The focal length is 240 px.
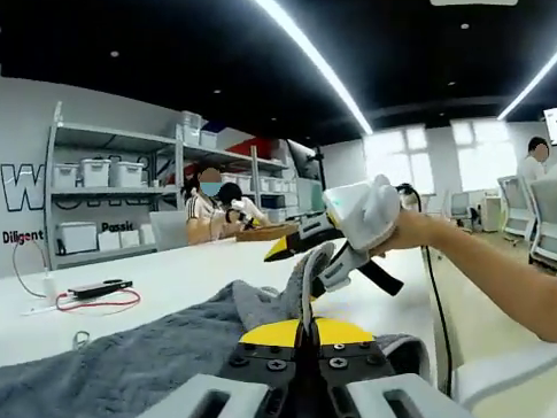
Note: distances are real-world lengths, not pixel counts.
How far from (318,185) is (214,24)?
1.919 m

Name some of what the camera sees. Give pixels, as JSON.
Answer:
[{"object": "grey towel", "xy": [103, 379]}, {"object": "white desk", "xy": [0, 322]}]

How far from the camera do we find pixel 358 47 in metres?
2.297

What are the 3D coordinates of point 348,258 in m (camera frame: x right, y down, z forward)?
(0.083, 0.060, 0.277)

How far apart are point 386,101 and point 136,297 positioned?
4.366 m

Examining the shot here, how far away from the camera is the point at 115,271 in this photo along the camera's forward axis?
652 mm

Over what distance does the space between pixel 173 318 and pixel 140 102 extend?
10.524ft

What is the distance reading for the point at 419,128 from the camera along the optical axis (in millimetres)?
4216

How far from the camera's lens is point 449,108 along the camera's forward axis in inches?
137.31

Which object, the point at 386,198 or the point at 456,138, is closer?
the point at 386,198

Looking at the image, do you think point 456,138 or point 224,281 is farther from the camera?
point 456,138

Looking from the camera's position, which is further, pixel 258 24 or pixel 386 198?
pixel 258 24

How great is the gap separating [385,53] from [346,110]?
1.669m

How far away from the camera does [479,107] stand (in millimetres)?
3172

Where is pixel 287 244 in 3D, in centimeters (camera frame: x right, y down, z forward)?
(1.3, 4.9, 34.0)

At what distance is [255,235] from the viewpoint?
1.330 m

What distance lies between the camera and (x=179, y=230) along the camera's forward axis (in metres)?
1.674

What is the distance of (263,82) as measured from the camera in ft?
9.889
